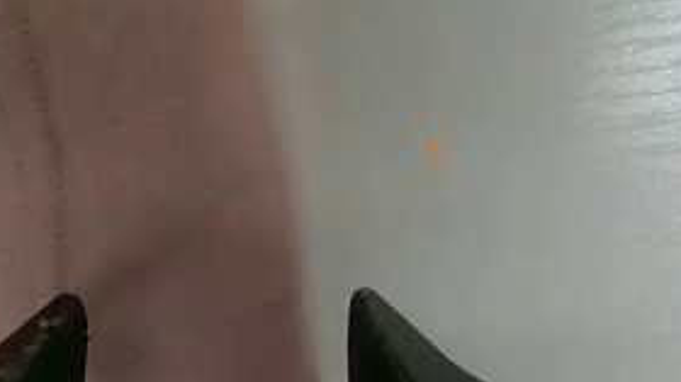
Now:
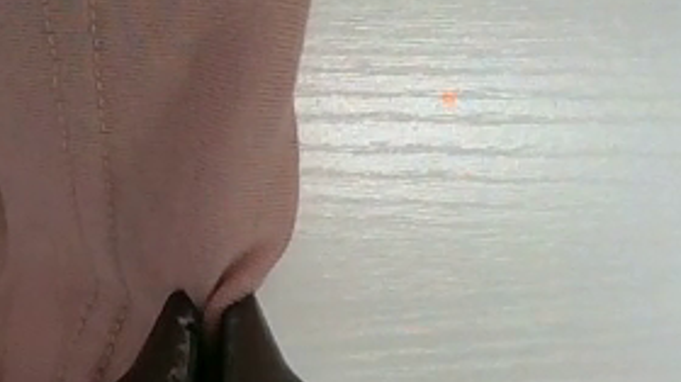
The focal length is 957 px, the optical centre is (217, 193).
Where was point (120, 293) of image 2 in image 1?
moved
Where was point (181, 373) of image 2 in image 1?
on the gripper
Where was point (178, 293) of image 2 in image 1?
on the gripper
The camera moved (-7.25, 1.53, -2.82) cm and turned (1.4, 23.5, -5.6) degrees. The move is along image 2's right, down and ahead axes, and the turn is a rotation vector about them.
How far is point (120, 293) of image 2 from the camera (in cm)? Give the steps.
Match in image 1: it moved, so can't triangulate
Estimated depth ≈ 15.1 cm
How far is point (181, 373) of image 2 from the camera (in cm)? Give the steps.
Match in image 1: it moves with the camera, so can't triangulate
Estimated depth ≈ 10.8 cm
